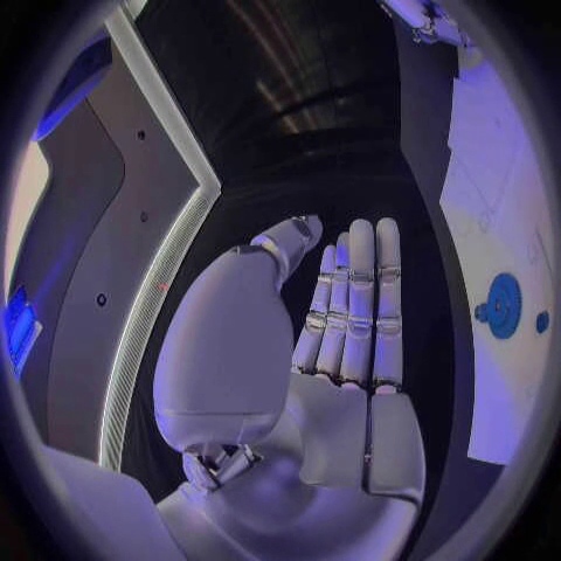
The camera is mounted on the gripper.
### What's the straight distance from the surface at column 156, row 284 over to the surface at column 172, row 260? Reply in plain English.
Straight-line distance, the surface at column 156, row 284 to the surface at column 172, row 260: 0.25 m.

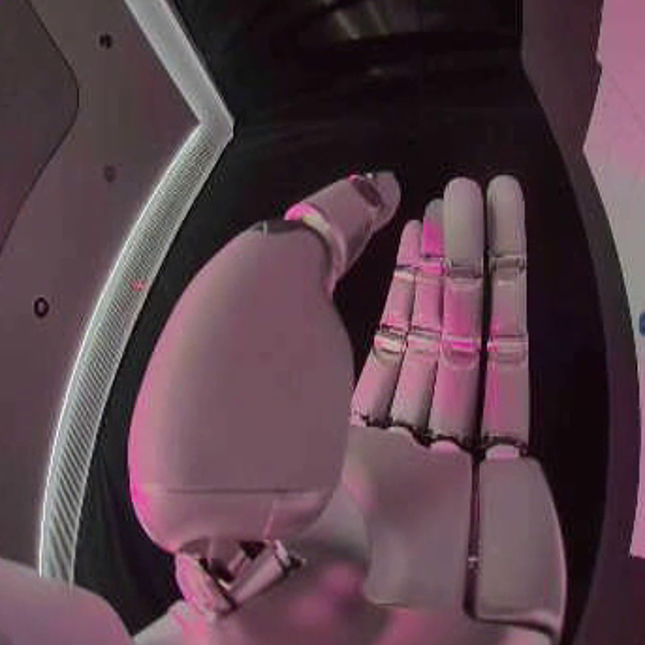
### What's the straight distance from the surface at column 140, row 228 over to the surface at column 230, row 119? Reply in plain English.
Straight-line distance, the surface at column 140, row 228 to the surface at column 230, row 119: 0.92 m.

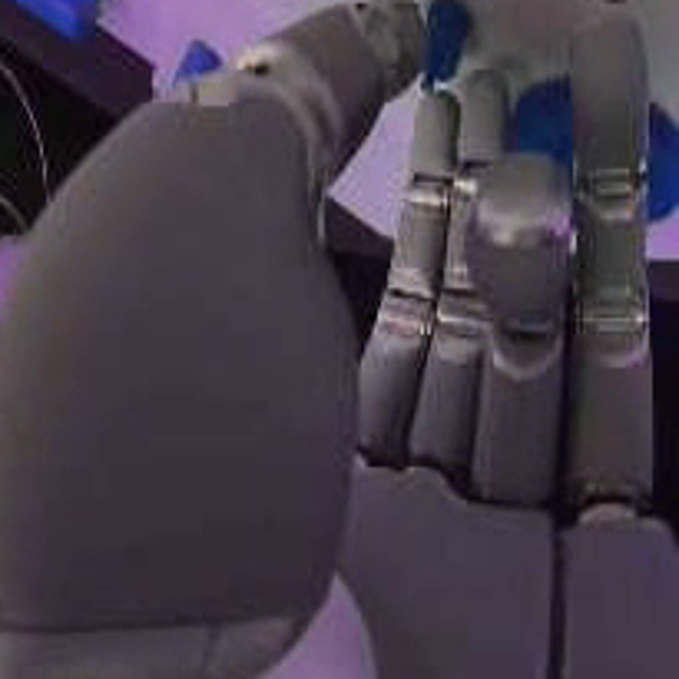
### What's the straight distance from the surface at column 203, row 57 over to the surface at column 488, row 44? Reply in plain English.
Straight-line distance, the surface at column 203, row 57 to the surface at column 488, row 44: 0.13 m.

